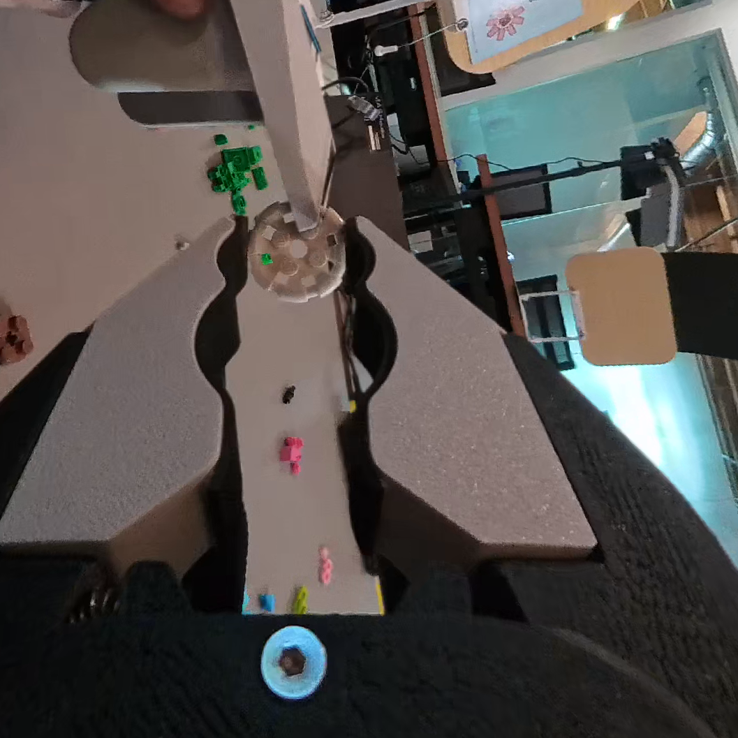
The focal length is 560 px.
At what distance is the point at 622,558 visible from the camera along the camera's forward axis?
7.1 centimetres

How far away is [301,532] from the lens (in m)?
0.390

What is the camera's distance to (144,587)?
61 mm

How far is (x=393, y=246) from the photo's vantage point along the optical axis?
0.117m

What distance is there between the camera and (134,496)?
2.73 inches

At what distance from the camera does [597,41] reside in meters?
3.648

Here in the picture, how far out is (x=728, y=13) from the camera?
3467mm

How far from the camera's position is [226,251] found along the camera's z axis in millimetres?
113

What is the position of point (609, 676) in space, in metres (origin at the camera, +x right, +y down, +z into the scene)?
(0.020, 0.026, 0.058)

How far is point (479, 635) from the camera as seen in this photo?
59mm
